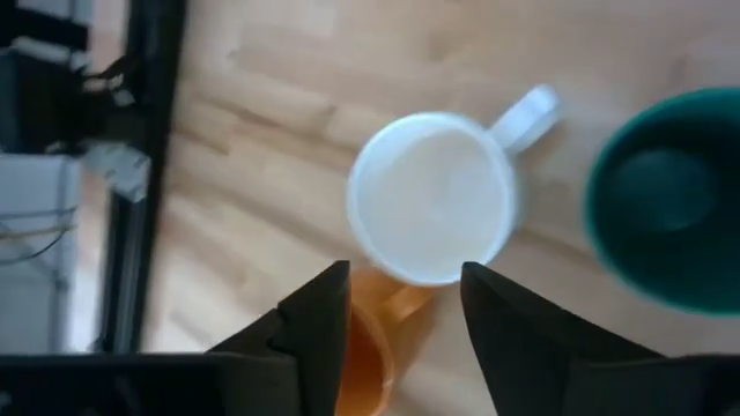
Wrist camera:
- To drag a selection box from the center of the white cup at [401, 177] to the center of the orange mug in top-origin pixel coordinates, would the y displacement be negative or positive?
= positive
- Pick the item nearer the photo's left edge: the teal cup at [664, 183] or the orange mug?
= the orange mug
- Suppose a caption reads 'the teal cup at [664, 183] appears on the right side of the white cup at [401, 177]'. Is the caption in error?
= no
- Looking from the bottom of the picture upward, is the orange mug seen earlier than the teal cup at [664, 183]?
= yes
